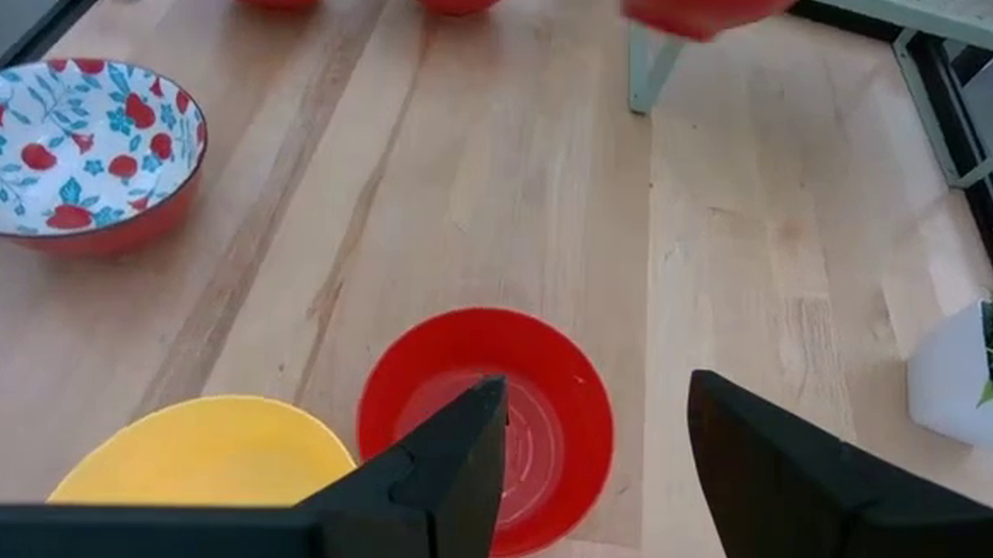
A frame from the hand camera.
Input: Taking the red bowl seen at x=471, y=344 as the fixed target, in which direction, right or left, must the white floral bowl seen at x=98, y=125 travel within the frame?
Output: Right.
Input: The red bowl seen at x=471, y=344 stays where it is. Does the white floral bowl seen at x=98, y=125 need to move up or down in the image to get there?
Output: Down.
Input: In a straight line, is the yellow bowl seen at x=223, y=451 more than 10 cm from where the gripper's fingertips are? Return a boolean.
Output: True
